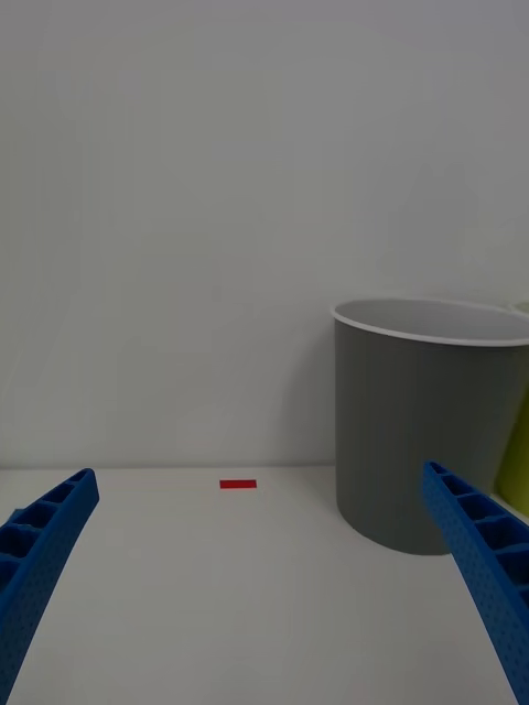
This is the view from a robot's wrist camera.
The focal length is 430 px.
Distance from the gray bin at pixel 423,441 to the spot at pixel 142,636? [centimetres] Answer: Roughly 28.1 cm.
What distance is the gray bin at pixel 423,441 from the camera at? [centimetres] Answer: Roughly 38.4 cm.
Depth comparison between the spot at pixel 142,636 and the spot at pixel 90,172: which is farther? Answer: The spot at pixel 90,172.
How far are the spot at pixel 174,371 and the spot at pixel 310,520 from each other? [centimetres] Answer: Roughly 23.5 cm.
